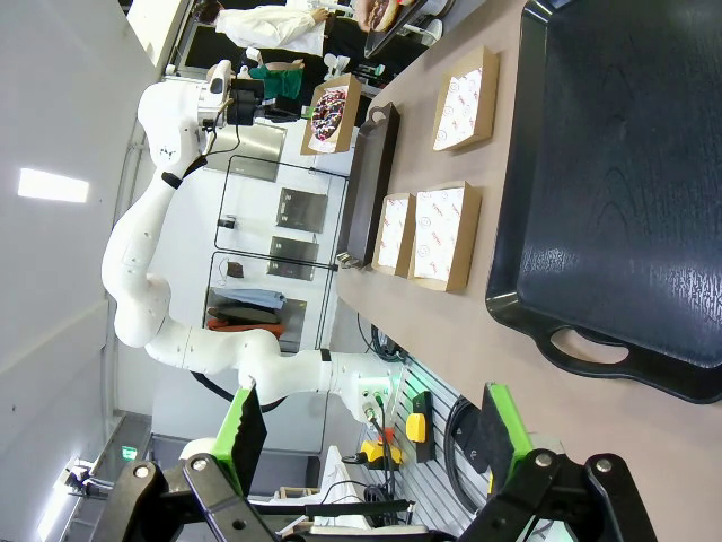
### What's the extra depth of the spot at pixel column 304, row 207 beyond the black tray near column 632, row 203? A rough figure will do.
Approx. 4.1 metres

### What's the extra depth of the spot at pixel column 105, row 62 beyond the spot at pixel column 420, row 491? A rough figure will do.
Approx. 1.6 metres

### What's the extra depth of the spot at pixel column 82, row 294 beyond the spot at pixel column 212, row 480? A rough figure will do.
Approx. 2.8 metres

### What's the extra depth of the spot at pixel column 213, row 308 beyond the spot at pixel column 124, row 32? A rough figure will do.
Approx. 1.5 metres

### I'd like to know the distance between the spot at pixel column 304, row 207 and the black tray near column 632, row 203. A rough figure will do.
Approx. 4.2 metres

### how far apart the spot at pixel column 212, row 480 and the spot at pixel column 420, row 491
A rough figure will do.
Approx. 0.8 metres

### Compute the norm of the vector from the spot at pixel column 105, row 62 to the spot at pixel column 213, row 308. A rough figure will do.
Approx. 2.6 metres

